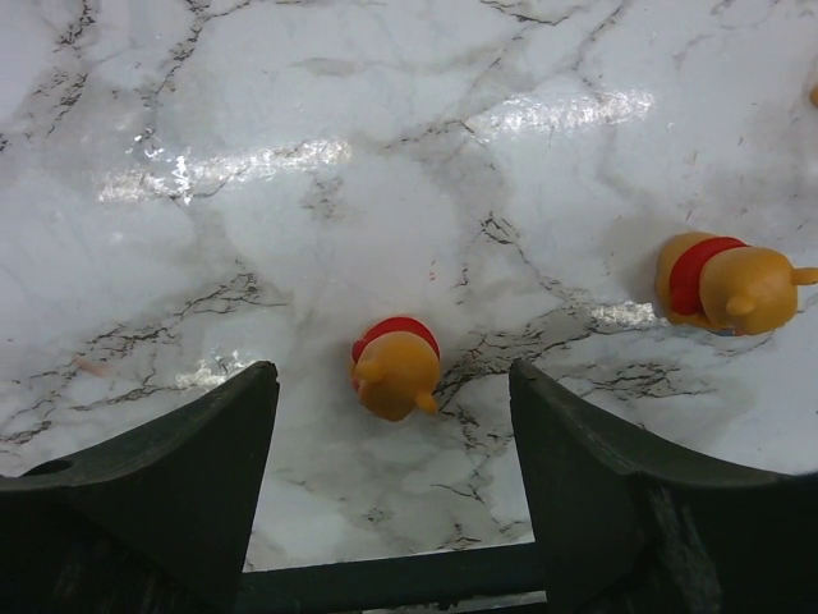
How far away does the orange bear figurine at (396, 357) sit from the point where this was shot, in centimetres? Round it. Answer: 14 centimetres
